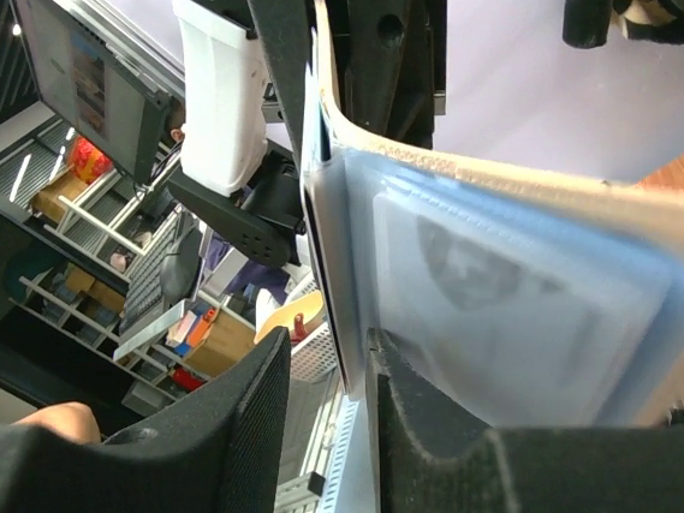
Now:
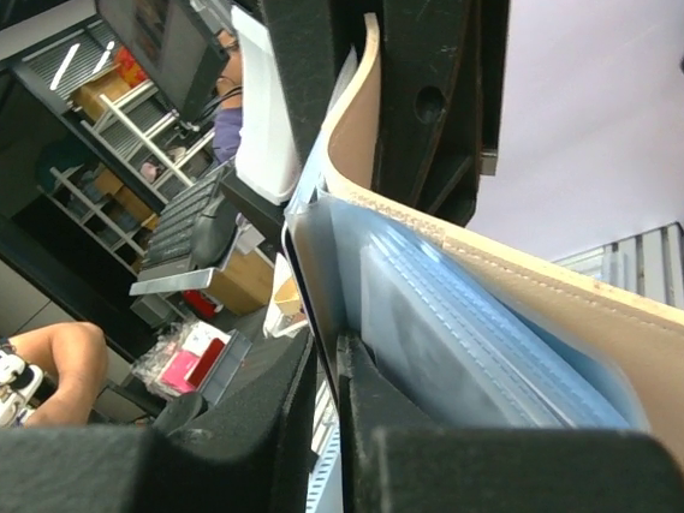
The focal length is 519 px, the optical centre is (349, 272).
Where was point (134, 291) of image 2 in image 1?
[116, 356]
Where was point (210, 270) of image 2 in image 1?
[183, 303]
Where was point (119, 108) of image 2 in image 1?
[80, 206]
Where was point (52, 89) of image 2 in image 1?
[11, 201]
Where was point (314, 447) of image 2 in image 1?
[319, 472]
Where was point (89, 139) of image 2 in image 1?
[54, 241]
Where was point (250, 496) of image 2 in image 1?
on the gripper
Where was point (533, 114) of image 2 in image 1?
[452, 110]
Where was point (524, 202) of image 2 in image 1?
hidden
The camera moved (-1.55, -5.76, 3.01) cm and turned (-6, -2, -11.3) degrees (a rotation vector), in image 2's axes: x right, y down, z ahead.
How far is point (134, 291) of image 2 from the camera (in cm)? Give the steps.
Same point in image 1: (116, 356)
Lens distortion: small
With the camera's turn undone = (116, 356) rotated by (6, 2, 11.3) degrees = (132, 256)
Parallax in y = 256 - 291 = -35 px
Pixels from centre = 256 - 272 = -16 px
Depth = (focal length * move down - pixels from centre * move ahead) / parallax = (519 * (-5.76) - (-16) * 3.01) / (-35) = (-2989.44 - (-48.16)) / (-35) = -2941.28 / (-35) = 84.0 cm
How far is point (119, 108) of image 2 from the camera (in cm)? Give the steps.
Same point in image 1: (80, 206)
Lens distortion: small
With the camera's turn undone = (80, 206) rotated by (6, 2, 11.3) degrees = (120, 101)
Parallax in y = 101 - 108 = -7 px, too small to triangulate
Depth ≈ 401.2 cm
